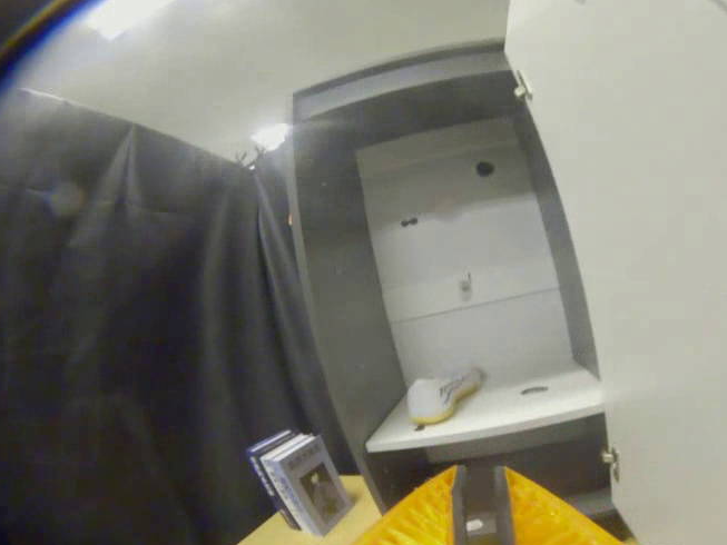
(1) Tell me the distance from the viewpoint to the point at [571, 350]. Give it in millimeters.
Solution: approx. 590 mm
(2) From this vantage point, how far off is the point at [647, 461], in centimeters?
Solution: approx. 22.5 cm
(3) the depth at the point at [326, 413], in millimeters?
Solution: approx. 990 mm
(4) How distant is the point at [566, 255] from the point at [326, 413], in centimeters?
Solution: approx. 81.6 cm
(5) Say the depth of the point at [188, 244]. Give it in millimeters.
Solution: approx. 931 mm
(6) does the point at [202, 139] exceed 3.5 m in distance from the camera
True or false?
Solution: false
